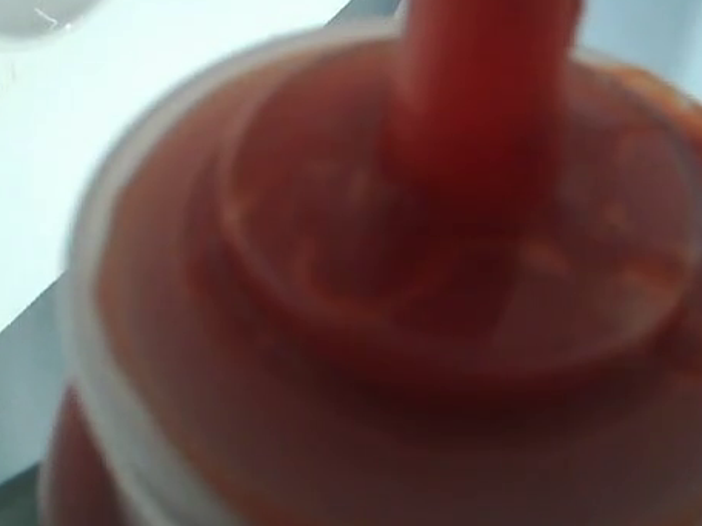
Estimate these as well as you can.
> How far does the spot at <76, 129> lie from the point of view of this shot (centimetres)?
Maybe 33.8cm.
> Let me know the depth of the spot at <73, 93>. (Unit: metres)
About 0.311m.
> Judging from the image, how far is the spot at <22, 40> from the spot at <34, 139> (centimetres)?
Straight line: 6.8cm.
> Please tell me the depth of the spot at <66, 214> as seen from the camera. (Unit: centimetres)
40.8cm, roughly.
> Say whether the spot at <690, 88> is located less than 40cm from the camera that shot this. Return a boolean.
False
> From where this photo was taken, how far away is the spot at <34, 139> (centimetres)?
The camera is 31.9cm from the spot at <34, 139>.
